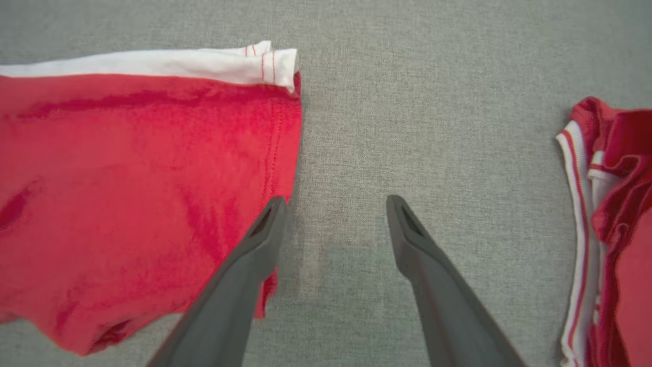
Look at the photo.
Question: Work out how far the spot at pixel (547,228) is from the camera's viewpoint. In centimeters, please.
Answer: 15.2 centimeters.

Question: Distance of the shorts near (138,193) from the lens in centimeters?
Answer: 14.0 centimeters.

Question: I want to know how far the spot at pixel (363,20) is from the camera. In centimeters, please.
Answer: 18.3 centimeters.

